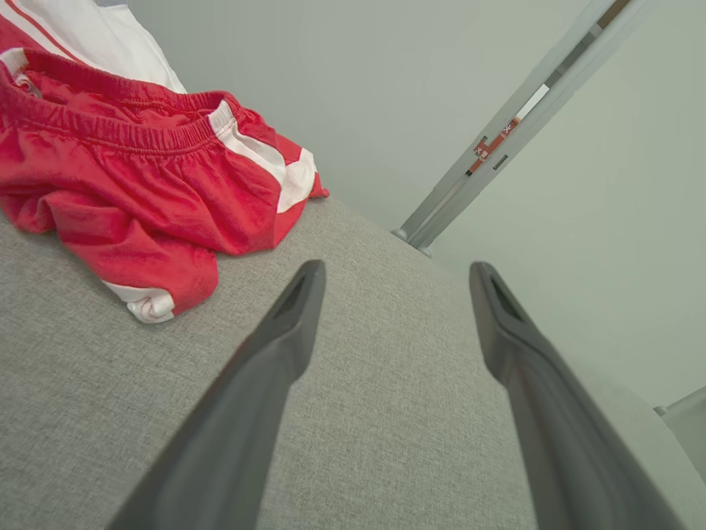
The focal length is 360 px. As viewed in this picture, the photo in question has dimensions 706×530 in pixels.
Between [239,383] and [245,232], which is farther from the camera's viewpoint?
[245,232]

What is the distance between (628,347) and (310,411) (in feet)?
3.347

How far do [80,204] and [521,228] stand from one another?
2.446ft

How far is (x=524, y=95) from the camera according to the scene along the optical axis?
61.0cm

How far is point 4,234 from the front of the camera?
203 millimetres

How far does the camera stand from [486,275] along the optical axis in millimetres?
95

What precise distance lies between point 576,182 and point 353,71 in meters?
0.483

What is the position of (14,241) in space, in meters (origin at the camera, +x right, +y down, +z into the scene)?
(-0.184, -0.013, 0.204)

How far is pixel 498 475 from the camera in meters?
0.271

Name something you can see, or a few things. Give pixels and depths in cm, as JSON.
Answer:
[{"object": "garment", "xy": [129, 169], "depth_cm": 22.6}]

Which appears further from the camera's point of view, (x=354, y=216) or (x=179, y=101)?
(x=354, y=216)

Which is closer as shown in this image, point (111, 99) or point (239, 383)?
point (239, 383)

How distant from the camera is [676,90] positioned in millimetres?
557

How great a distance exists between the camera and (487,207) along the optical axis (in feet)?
2.396

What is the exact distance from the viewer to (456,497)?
23.9cm

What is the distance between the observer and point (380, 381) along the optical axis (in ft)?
0.890

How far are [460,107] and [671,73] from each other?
36.4 centimetres

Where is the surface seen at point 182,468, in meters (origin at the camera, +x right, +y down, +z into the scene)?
(-0.025, 0.030, 0.056)
